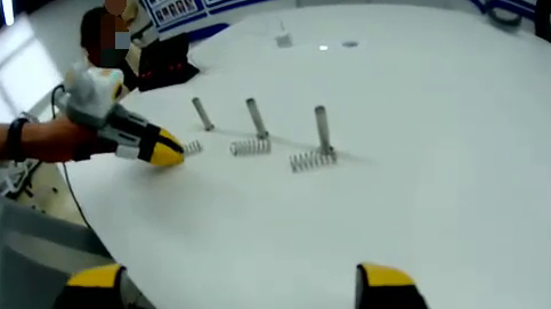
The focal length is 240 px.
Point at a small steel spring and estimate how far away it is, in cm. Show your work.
Position in the image: (254, 146)
Opposite edges: (229, 148), (270, 145)
Span in the image = sqrt((270 - 229)^2 + (148 - 145)^2) = 41 px
Actual span ≈ 5.4 cm
Distance = focal length * actual span / span in the image = 240 * 5.4 / 41 = 31.6 cm
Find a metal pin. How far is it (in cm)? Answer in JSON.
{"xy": [196, 100], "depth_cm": 35.1}
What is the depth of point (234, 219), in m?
0.24
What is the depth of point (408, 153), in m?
0.22
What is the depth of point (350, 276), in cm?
15.6
